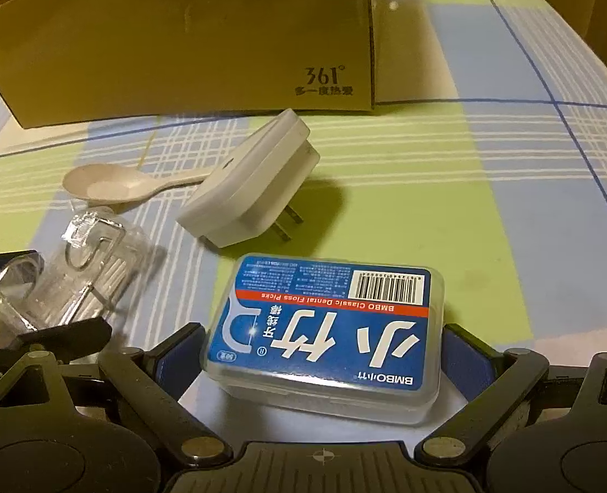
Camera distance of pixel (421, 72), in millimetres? Maybe 275 millimetres.
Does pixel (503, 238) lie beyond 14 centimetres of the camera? yep
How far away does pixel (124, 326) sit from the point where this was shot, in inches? About 7.5 inches.
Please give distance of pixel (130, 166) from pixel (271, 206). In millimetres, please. Around 146 millimetres.
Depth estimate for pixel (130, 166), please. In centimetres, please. Approximately 26.3 centimetres.
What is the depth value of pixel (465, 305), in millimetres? It's roughly 172 millimetres from the lens.
